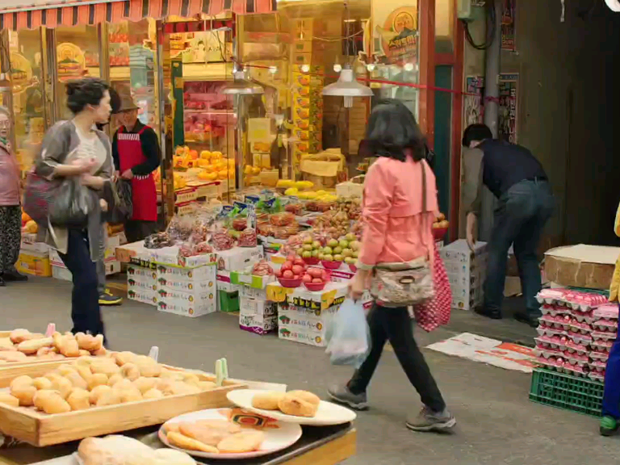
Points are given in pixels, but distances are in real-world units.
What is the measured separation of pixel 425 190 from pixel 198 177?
538 centimetres

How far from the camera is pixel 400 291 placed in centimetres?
483

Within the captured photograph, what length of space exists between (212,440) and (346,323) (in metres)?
1.86

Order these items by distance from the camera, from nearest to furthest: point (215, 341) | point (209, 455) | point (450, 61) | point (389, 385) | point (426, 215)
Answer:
point (209, 455) < point (426, 215) < point (389, 385) < point (215, 341) < point (450, 61)

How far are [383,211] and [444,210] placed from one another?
13.0 ft

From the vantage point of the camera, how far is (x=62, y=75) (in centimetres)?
1128

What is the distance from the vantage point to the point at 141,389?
342 centimetres

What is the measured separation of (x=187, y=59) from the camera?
9.85 metres

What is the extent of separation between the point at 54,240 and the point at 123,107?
4069 mm

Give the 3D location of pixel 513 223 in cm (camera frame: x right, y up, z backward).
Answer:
(176, 8, -760)

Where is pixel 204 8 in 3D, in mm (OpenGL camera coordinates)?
(-865, 1840, -7194)

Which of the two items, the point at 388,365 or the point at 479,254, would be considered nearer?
the point at 388,365

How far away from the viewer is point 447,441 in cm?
499

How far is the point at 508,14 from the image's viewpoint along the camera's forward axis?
8.96 metres

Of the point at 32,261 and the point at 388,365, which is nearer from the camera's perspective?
the point at 388,365

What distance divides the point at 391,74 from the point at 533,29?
2.03 meters

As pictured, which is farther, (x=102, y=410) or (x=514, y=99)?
(x=514, y=99)

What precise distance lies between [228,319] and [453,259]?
212cm

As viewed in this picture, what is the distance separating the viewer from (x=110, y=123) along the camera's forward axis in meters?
10.1

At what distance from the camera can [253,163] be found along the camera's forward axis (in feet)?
32.5

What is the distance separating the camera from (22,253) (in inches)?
382

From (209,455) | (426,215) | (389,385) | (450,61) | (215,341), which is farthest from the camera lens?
(450,61)

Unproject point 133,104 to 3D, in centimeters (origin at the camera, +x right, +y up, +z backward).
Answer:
(-199, 144, -985)
